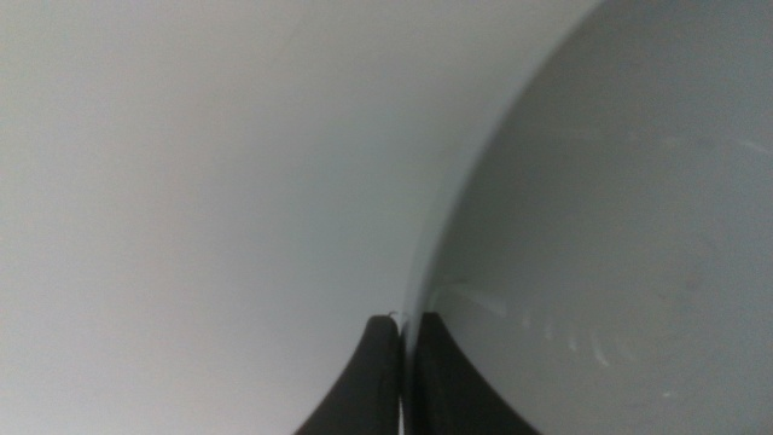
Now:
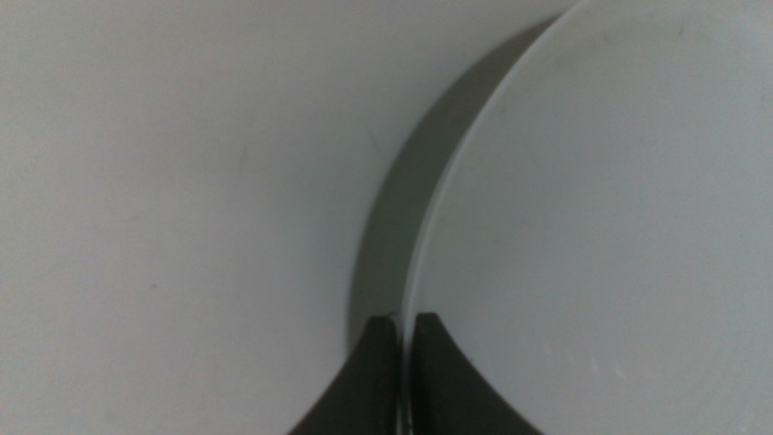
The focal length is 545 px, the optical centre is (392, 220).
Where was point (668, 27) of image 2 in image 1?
out of view
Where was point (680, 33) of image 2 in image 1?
out of view
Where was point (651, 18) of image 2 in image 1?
out of view
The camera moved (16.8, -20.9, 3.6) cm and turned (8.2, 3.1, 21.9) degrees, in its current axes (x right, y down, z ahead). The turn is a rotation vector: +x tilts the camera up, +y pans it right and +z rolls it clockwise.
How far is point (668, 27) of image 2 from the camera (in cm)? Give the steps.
In image 1: out of view, so can't triangulate
Depth by eye ≈ 16.9 cm
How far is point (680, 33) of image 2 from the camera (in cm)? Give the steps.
In image 1: out of view, so can't triangulate
Depth by eye ≈ 17.1 cm
